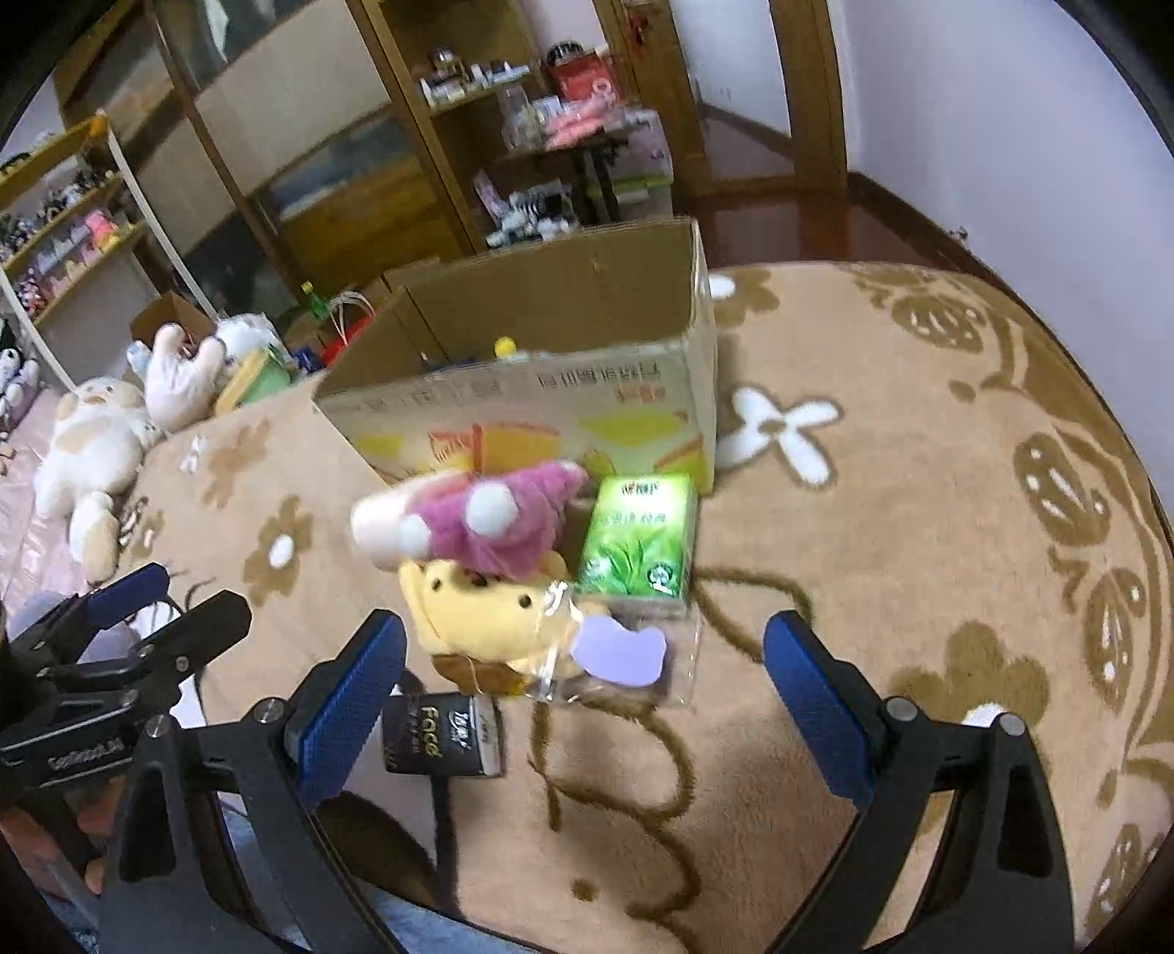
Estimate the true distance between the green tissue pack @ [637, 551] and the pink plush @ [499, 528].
Roughly 3.0 inches
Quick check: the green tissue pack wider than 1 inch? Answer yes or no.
Yes
